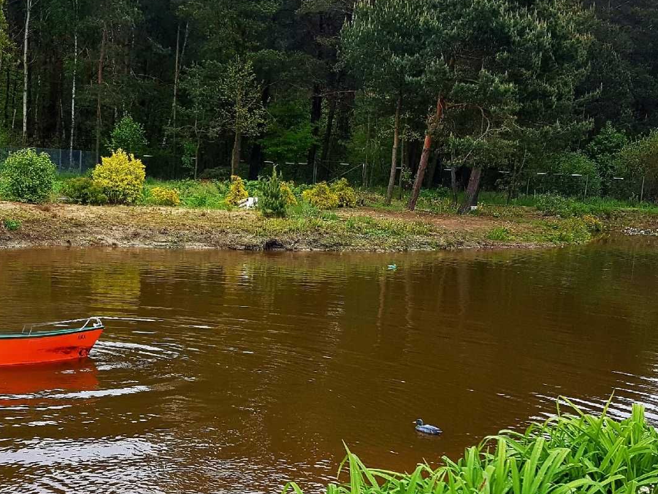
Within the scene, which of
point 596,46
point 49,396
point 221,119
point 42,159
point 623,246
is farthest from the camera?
point 596,46

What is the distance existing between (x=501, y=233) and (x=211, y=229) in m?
12.9

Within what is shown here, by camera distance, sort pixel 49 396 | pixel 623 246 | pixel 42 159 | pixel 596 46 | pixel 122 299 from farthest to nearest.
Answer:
pixel 596 46
pixel 623 246
pixel 42 159
pixel 122 299
pixel 49 396

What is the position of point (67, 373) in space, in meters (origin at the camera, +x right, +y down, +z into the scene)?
(-3.55, 1.71, 9.96)

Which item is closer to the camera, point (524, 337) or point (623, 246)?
point (524, 337)

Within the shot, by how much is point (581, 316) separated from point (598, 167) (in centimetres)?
3555

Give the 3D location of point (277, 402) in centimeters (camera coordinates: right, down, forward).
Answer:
(-66, 196, 947)

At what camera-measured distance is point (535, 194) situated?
157 ft

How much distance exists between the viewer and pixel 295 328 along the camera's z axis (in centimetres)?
1358

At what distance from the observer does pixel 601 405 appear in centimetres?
983

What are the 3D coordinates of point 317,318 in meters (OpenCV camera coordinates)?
(-0.23, 1.38, 14.53)

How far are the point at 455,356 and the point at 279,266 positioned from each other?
380 inches

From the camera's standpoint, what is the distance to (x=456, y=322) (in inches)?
599

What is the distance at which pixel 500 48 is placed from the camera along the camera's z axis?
3328 cm

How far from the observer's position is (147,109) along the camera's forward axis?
4848 cm

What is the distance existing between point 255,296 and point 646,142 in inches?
1480

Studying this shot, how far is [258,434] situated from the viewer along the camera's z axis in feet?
27.4

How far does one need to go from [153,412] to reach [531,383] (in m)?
5.47

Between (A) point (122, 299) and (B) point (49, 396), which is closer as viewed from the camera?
(B) point (49, 396)

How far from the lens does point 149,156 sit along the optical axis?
42826mm

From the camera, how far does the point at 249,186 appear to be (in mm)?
32419

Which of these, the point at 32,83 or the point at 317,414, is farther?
the point at 32,83

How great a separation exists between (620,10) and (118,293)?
2114 inches
